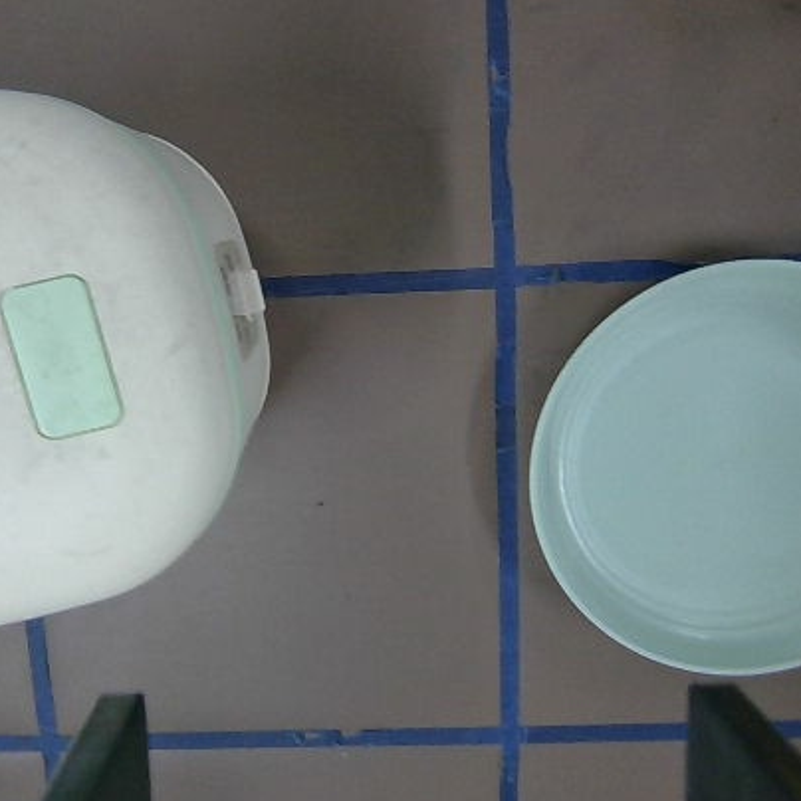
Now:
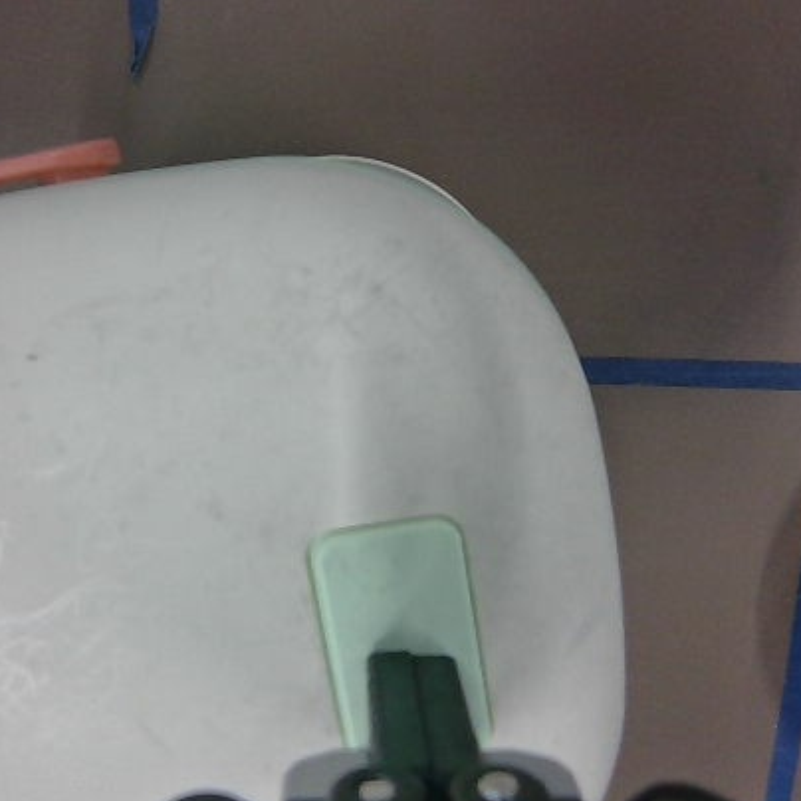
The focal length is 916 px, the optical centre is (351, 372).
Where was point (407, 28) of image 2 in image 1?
[160, 46]
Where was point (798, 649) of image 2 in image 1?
[504, 492]
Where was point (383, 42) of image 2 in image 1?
[144, 57]
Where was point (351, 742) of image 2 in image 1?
[39, 420]
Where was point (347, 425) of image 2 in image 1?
[13, 224]
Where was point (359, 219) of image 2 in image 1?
[17, 111]
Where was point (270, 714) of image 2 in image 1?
out of view
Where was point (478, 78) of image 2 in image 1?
[214, 77]
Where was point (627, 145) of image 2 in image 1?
[324, 118]
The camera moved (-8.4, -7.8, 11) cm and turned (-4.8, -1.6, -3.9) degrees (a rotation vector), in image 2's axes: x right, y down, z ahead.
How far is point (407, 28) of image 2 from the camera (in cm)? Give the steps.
Match in image 1: (160, 46)
Lens distortion: small
Corrected for the turn = (160, 46) rotated by (4.8, 1.6, 3.9) degrees = (206, -53)
Disparity in x = 206 - 407 = -201 px
Pixels from centre = 206 - 351 = -145 px
Depth = (focal length * move right - pixels from centre * move ahead) / disparity = (916 * (-8.4) - (-145) * 11) / (-201) = (-7694.4 - (-1595)) / (-201) = -6099.4 / (-201) = 30.3 cm
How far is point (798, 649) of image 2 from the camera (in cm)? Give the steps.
Match in image 1: (504, 492)
Lens distortion: small
Corrected for the turn = (504, 492) rotated by (4.8, 1.6, 3.9) degrees = (523, 426)
Disparity in x = 523 - 798 = -275 px
Pixels from centre = 523 - 351 = 172 px
Depth = (focal length * move right - pixels from centre * move ahead) / disparity = (916 * (-8.4) - 172 * 11) / (-275) = (-7694.4 - 1892) / (-275) = -9586.4 / (-275) = 34.9 cm
